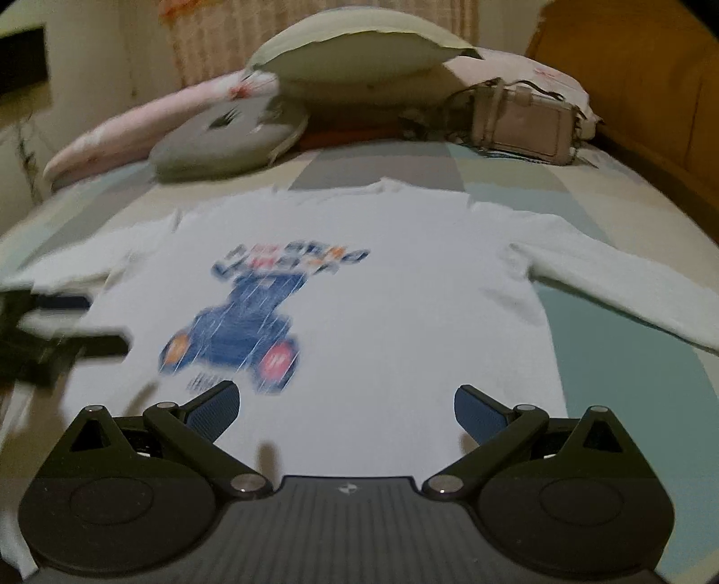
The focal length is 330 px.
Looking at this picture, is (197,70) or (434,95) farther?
(197,70)

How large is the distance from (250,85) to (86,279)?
618mm

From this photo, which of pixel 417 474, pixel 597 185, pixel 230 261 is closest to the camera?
pixel 417 474

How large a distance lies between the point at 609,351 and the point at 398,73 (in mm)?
642

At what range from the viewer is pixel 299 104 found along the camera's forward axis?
0.625 metres

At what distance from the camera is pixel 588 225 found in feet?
1.056

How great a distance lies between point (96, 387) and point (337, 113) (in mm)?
711

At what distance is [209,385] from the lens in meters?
0.197

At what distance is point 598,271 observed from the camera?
238mm

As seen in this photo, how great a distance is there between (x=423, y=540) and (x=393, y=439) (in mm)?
124

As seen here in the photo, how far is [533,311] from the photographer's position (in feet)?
0.689

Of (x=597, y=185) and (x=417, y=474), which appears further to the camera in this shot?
(x=597, y=185)

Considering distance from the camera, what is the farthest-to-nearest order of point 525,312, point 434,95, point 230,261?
point 434,95
point 230,261
point 525,312

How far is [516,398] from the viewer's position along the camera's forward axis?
168mm

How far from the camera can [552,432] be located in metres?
0.078

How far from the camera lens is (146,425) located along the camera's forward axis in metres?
0.078

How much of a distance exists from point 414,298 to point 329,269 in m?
0.077

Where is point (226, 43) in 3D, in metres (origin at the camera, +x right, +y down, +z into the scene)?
(-0.897, -1.974, 1.781)

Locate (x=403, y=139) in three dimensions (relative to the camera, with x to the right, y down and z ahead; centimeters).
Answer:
(11.4, -34.4, 61.1)

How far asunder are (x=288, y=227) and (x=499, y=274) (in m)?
0.220

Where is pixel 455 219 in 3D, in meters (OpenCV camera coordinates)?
(0.113, -0.094, 0.330)

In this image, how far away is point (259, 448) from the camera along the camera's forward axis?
0.539 feet

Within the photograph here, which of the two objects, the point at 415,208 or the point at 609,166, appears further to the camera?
the point at 609,166
